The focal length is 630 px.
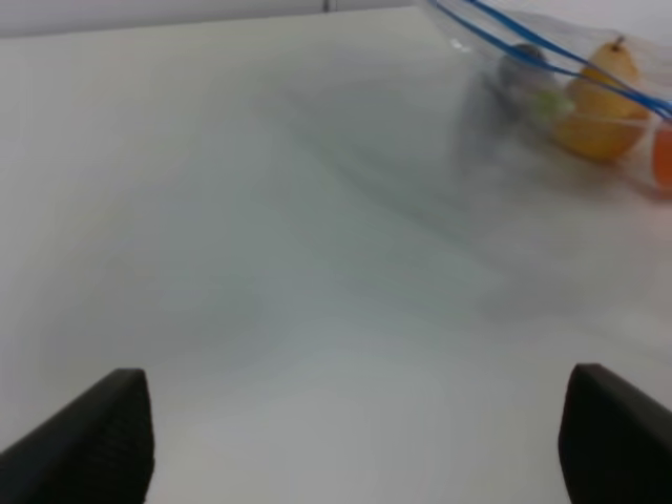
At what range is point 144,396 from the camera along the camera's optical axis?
0.394ft

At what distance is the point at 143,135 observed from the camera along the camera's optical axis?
0.50 m

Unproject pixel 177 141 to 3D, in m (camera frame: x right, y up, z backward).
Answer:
(-0.128, 0.090, -0.500)

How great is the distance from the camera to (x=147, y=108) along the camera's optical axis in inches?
20.76

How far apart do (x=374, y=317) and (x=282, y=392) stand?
0.07 m

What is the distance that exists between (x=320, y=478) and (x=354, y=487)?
18 millimetres

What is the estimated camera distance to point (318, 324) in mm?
384

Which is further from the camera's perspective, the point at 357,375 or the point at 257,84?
the point at 257,84

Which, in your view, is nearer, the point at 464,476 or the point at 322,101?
the point at 464,476

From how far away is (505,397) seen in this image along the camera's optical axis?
0.35 meters

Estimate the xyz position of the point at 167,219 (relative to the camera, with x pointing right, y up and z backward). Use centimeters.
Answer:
(-12.1, 2.5, -44.3)

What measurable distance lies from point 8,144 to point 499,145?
0.38m

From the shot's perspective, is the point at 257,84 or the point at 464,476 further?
the point at 257,84

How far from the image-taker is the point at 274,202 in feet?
1.50

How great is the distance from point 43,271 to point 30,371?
0.244 ft

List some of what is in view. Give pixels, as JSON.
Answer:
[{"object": "bag", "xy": [566, 85]}]

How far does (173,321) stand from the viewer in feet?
1.26

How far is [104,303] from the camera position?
0.39 m
